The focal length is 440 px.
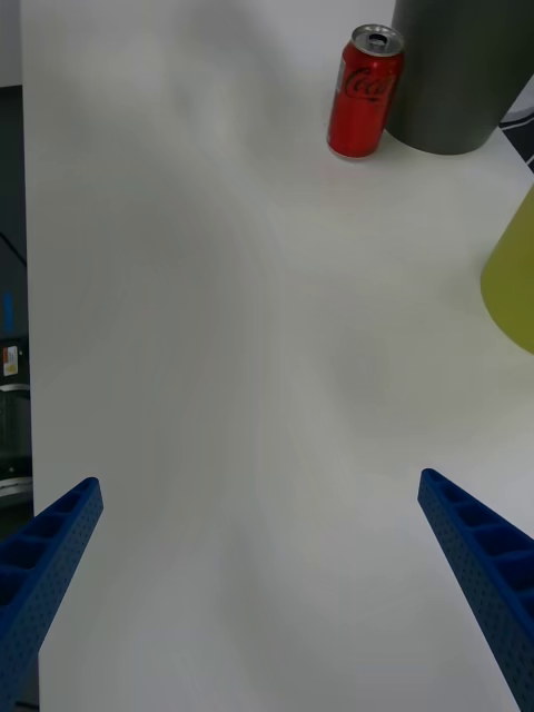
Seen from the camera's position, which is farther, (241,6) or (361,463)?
(241,6)

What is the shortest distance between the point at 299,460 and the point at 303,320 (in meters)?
0.130

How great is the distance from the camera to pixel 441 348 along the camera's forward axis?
409 millimetres

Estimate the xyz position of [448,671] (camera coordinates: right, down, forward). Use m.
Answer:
(0.125, 0.209, 0.289)

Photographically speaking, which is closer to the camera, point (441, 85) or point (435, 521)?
point (435, 521)

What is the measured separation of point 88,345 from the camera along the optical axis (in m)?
0.368

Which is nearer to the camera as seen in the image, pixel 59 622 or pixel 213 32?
pixel 59 622

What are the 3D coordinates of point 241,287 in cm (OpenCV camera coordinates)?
(-1.9, -6.8, 41.6)

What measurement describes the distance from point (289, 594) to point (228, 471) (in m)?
0.095

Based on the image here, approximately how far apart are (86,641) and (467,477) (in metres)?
0.302

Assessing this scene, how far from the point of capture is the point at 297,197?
1.585 ft

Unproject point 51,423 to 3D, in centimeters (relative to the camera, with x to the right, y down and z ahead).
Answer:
(-16.2, 4.9, 33.5)

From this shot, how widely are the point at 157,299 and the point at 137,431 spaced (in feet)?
0.407

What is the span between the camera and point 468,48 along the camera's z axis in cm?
43.0

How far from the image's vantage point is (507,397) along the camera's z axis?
1.291 feet

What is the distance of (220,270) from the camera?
0.421 metres

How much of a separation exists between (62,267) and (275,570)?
316 millimetres

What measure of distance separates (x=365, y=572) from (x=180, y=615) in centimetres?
13.1

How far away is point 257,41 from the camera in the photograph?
0.613 meters

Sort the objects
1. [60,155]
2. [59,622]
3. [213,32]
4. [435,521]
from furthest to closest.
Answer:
[213,32], [60,155], [59,622], [435,521]

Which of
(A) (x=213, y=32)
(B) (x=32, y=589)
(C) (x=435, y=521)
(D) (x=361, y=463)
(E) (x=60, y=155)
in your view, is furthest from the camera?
(A) (x=213, y=32)

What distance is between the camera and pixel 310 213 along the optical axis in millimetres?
474

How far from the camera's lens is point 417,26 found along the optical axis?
443 millimetres
